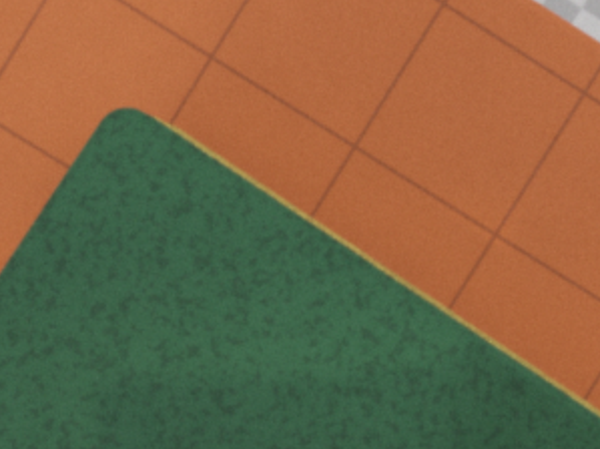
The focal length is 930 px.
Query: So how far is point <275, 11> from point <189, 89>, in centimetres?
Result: 1.7 cm
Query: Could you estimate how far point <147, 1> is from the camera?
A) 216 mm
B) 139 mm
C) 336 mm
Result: B
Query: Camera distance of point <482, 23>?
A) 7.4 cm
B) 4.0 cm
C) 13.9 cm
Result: C
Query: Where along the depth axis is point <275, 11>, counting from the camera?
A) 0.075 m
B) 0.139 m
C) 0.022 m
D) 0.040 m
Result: B
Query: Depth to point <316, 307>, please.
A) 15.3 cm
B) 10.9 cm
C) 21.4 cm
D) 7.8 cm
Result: B
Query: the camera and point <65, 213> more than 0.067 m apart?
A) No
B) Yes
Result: B
